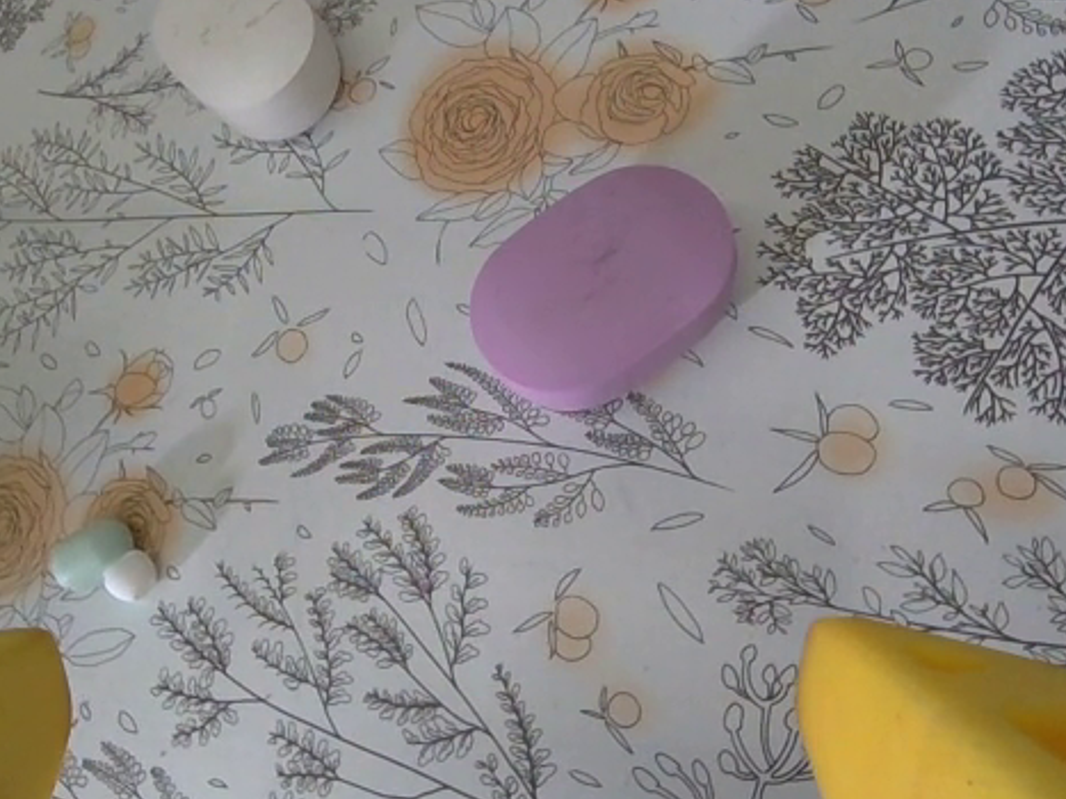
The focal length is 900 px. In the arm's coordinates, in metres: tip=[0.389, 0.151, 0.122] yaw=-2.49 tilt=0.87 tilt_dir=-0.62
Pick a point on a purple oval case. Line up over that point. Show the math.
Purple oval case: at (610, 284)
Where the gripper would land: (600, 674)
Offset right in the image ≈ 0.013 m
Offset up in the image ≈ 0.075 m
Image right, in the arm's axes = (cos(yaw), sin(yaw)) = (cos(-2.49), sin(-2.49)) = (-0.795, -0.606)
Image up, in the arm's axes = (-sin(yaw), cos(yaw)) = (0.606, -0.795)
Move = offset right × image right + offset up × image up = 0.013 × (-0.795, -0.606) + 0.075 × (0.606, -0.795) = (0.035, -0.068) m
New position = tip + move = (0.389, 0.151) + (0.035, -0.068) = (0.424, 0.083) m
Distance to move = √(0.035² + (-0.068)²) = 0.076 m
Lined up before moving (within 0.02 m)? 0.076 ≥ 0.02, so no
